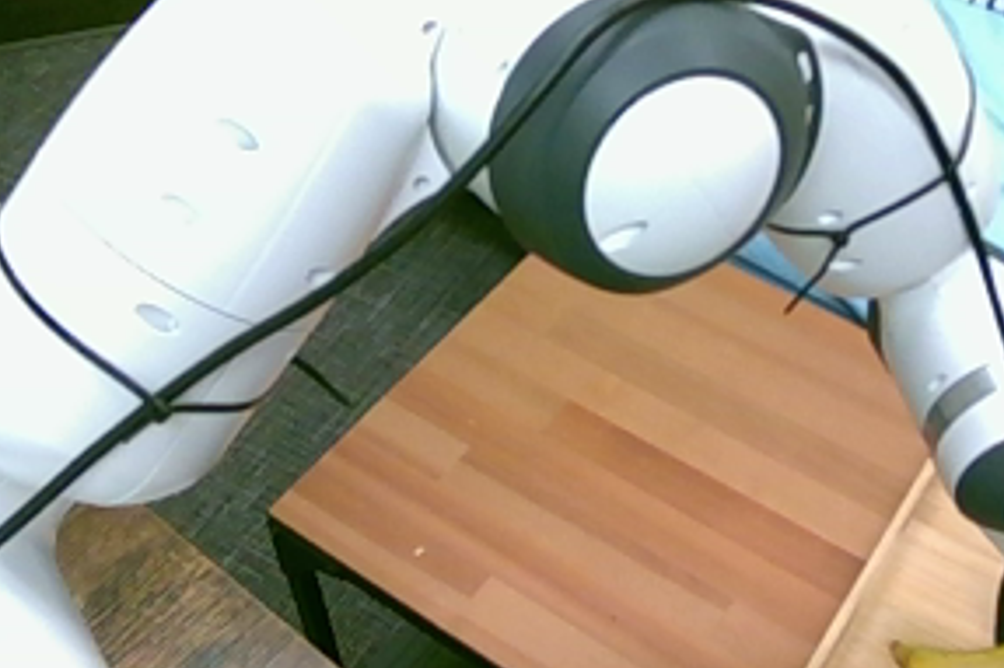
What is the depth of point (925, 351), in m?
0.803
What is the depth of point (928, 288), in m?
0.595
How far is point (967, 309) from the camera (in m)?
0.801
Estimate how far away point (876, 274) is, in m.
0.586
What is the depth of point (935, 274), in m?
0.588
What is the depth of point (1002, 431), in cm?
74.7
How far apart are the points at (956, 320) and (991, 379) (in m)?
0.047
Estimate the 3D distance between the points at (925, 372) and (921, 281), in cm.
22.2
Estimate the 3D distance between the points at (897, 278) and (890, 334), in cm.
24.3
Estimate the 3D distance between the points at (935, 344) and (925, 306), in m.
0.202
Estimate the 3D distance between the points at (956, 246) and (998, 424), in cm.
20.4
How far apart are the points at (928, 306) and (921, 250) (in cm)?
4.1
